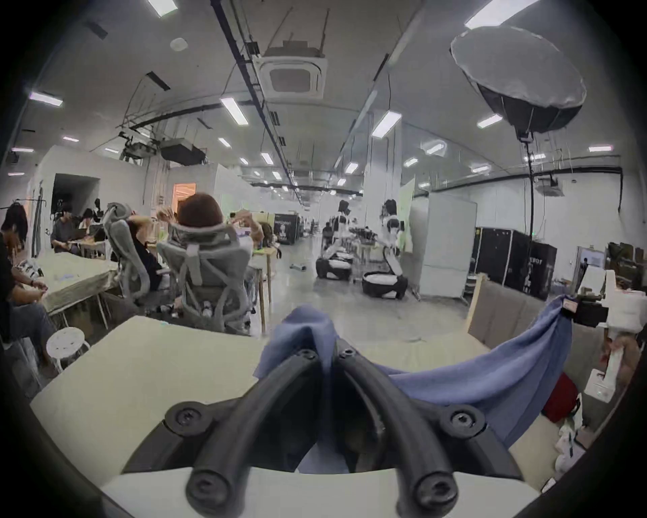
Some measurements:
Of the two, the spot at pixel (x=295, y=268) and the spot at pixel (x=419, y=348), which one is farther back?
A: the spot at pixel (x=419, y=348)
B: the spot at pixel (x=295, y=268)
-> B
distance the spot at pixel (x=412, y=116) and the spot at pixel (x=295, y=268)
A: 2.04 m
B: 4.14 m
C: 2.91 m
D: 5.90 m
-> D
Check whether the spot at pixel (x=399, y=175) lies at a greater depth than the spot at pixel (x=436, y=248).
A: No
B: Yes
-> B
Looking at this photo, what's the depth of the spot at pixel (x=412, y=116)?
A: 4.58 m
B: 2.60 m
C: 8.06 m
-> A
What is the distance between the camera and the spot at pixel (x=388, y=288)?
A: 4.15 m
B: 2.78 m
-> B
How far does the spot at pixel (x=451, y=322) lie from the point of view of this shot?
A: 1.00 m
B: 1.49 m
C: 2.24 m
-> C
